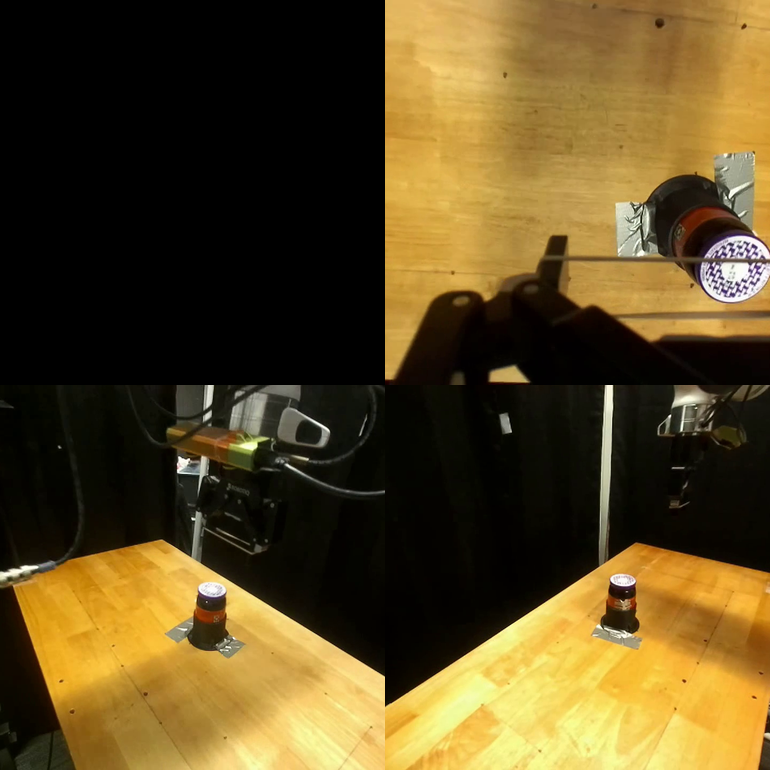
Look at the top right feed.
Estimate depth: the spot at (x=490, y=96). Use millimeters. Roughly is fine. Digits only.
413
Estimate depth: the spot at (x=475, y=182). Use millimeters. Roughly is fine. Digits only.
437
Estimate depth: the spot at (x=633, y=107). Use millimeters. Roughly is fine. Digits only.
423
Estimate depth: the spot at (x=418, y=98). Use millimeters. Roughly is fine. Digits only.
412
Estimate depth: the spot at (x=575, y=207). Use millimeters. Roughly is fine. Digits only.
450
